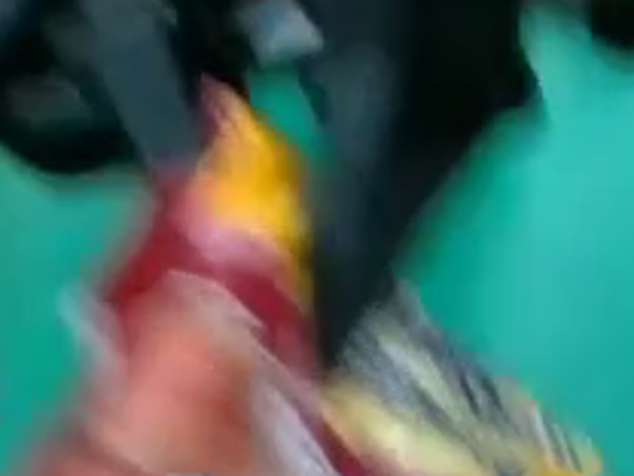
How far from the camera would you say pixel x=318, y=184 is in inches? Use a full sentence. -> In this image, the depth of pixel x=318, y=184 is roughly 7.0in.
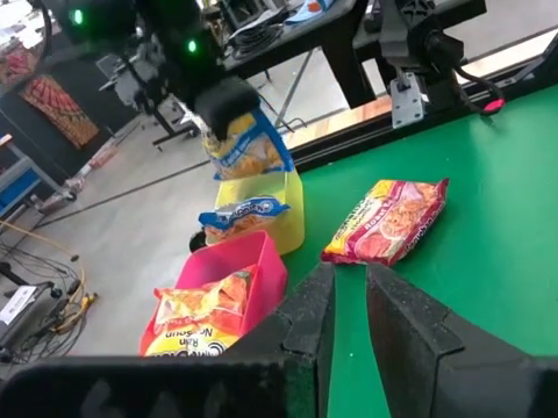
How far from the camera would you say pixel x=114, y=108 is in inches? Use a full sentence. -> In this image, the depth of pixel x=114, y=108 is roughly 211.0in.
